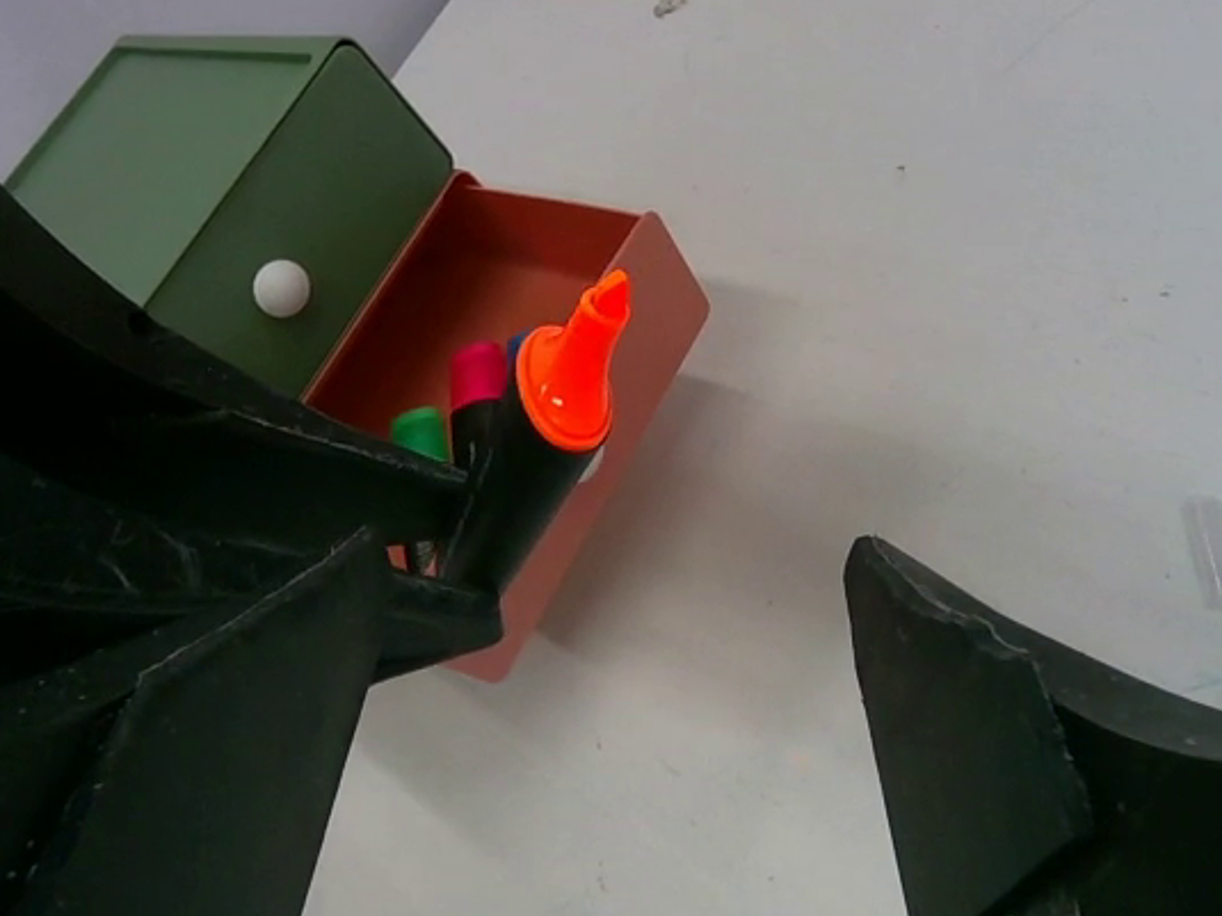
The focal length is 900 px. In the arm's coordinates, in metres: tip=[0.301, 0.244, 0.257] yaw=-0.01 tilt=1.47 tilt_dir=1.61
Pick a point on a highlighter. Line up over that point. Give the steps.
Highlighter: at (553, 412)
Spot straight below the gripper: (929, 817)
Gap right in the picture ~ 0.000 m
Gap up in the picture ~ 0.017 m
Picture right, in the arm's axes = (cos(yaw), sin(yaw)) = (cos(-0.01), sin(-0.01)) = (1.000, -0.010)
Picture up, in the arm's axes = (-sin(yaw), cos(yaw)) = (0.010, 1.000)
Move = gap right * picture right + gap up * picture up = 0.000 * (1.000, -0.010) + 0.017 * (0.010, 1.000) = (0.000, 0.017) m
Target = tip + move = (0.301, 0.244) + (0.000, 0.017) = (0.301, 0.261) m
Distance to move = sqrt(0.000**2 + 0.017**2) = 0.017 m
Lined up to begin with (within 0.02 m)? 0.017 < 0.02, so yes
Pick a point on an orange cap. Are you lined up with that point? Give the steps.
Orange cap: at (565, 364)
Spot straight below the gripper: (929, 817)
Gap right in the picture ~ 0.003 m
Gap up in the picture ~ 0.023 m
Picture right, in the arm's axes = (cos(yaw), sin(yaw)) = (cos(-0.01), sin(-0.01)) = (1.000, -0.010)
Picture up, in the arm's axes = (-sin(yaw), cos(yaw)) = (0.010, 1.000)
Move = gap right * picture right + gap up * picture up = 0.003 * (1.000, -0.010) + 0.023 * (0.010, 1.000) = (0.003, 0.023) m
Target = tip + move = (0.301, 0.244) + (0.003, 0.023) = (0.304, 0.267) m
Distance to move = sqrt(0.003**2 + 0.023**2) = 0.023 m
Lined up (within 0.02 m)? 0.023 >= 0.02, so no
